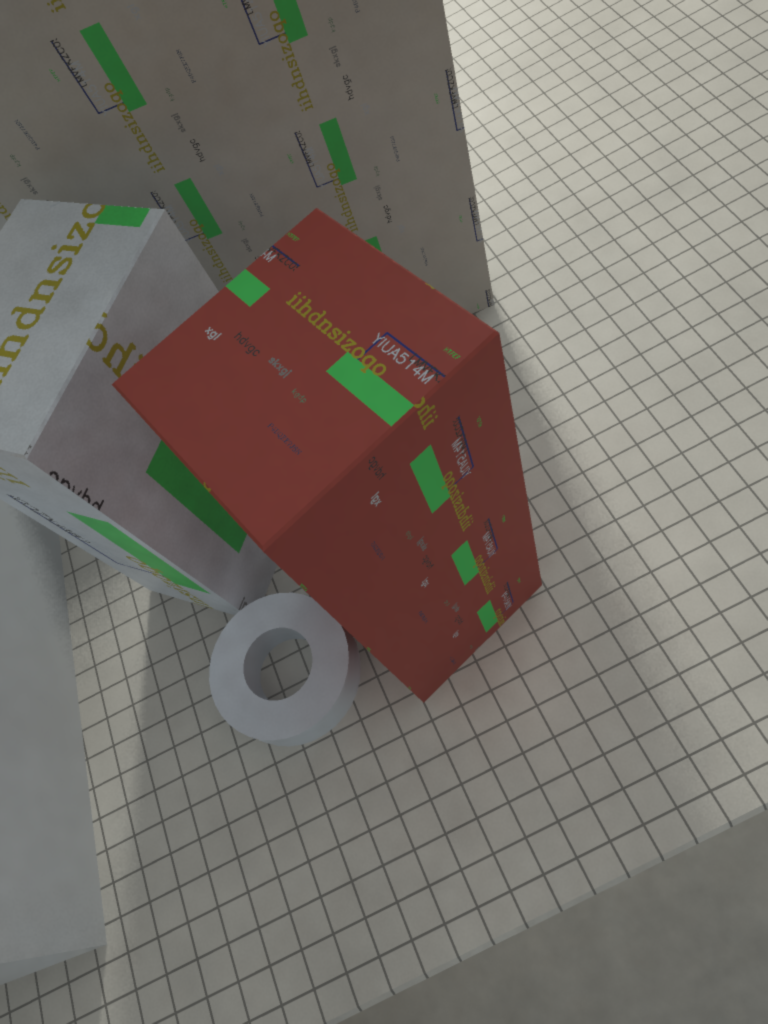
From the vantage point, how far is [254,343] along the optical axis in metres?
0.185

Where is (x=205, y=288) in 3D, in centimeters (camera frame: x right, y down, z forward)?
(-6.5, -8.1, 26.7)

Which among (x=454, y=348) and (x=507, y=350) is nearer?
(x=454, y=348)

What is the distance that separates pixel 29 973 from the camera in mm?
309

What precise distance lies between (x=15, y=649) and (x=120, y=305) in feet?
0.586

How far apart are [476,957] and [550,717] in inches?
26.92

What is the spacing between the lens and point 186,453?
0.576 feet

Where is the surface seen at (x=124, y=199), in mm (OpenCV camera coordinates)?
(-102, -122, 289)

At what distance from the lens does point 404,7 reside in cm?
25.4

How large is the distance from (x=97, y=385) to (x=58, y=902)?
0.678ft

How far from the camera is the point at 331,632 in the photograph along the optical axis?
32.1cm

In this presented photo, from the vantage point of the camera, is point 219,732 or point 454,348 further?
point 219,732

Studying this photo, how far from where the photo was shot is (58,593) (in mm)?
380

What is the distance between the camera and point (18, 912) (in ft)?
0.882

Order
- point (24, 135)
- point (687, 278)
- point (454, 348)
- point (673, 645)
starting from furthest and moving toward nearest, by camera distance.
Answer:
1. point (687, 278)
2. point (673, 645)
3. point (24, 135)
4. point (454, 348)

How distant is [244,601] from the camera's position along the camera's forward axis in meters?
0.339

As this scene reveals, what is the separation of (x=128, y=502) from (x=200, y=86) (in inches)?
5.84
